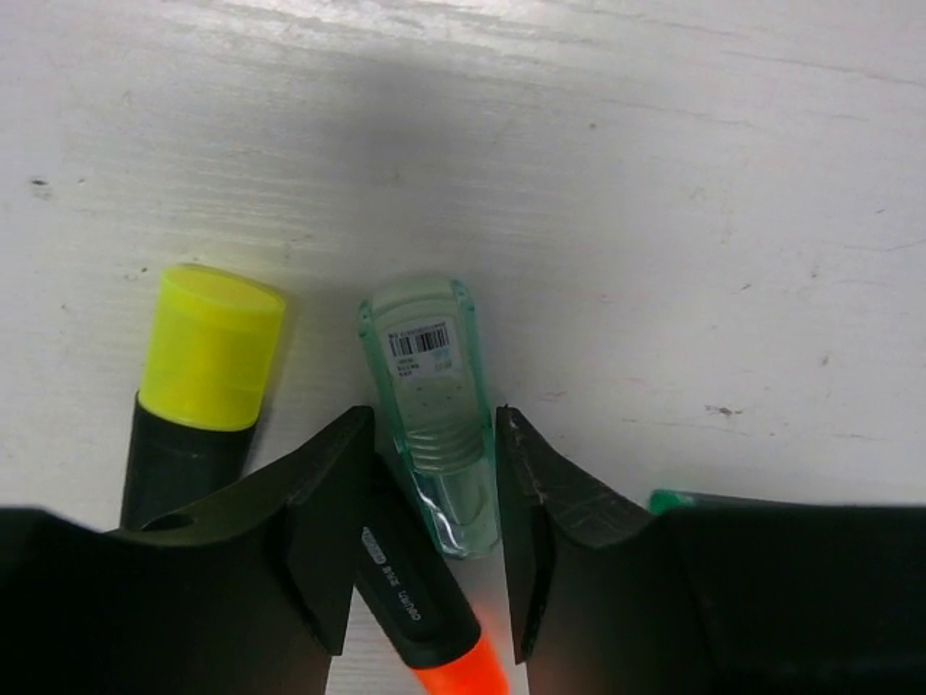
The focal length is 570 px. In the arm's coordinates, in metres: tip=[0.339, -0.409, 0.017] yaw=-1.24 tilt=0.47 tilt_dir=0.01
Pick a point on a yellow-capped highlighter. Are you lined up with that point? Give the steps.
Yellow-capped highlighter: pixel (217, 317)
Going straight down, the gripper lands at: (431, 416)
Gap right in the picture ≈ -0.046 m
Gap up in the picture ≈ 0.035 m
Picture right, in the arm's axes = (cos(yaw), sin(yaw)) = (cos(-1.24), sin(-1.24)) = (0.325, -0.946)
Picture up, in the arm's axes = (-sin(yaw), cos(yaw)) = (0.946, 0.325)
Move = gap right * picture right + gap up * picture up = -0.046 * (0.325, -0.946) + 0.035 * (0.946, 0.325) = (0.018, 0.055) m
New position = tip + move = (0.339, -0.409) + (0.018, 0.055) = (0.357, -0.354) m
Distance to move = sqrt(0.018^2 + 0.055^2) = 0.058 m
Lined up (within 0.02 m)? 0.058 >= 0.02, so no
